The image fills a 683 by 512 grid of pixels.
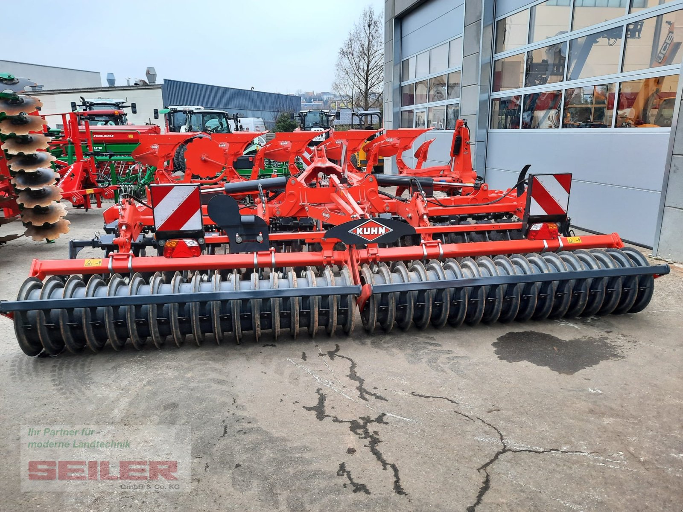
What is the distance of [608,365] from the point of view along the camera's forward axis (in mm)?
3588

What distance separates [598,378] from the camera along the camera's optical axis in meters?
3.39

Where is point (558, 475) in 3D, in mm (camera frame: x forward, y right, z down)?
(2451, 1111, 1122)

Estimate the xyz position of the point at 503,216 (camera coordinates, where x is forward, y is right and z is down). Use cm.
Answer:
(707, 238, -59)

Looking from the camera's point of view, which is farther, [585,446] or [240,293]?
[240,293]

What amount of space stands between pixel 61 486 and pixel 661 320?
4.81m

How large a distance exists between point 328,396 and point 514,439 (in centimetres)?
118

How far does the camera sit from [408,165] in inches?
673

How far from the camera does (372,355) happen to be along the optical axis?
3.79 meters

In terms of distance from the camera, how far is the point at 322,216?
5.24m

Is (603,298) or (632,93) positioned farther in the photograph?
(632,93)

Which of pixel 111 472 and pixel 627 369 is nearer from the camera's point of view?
pixel 111 472

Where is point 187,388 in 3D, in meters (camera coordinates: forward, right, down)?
(3.33, -1.07, 0.92)

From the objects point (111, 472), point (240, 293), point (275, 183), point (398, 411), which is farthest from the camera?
point (275, 183)

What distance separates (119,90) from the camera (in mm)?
28828

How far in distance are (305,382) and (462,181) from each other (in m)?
5.53

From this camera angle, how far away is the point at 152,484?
2.47 metres

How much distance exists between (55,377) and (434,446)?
108 inches

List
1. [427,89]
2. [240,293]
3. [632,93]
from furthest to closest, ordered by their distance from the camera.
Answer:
[427,89]
[632,93]
[240,293]

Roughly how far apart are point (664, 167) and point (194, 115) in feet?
43.5

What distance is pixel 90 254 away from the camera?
723cm

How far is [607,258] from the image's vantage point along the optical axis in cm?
428

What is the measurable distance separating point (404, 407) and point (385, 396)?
0.17m
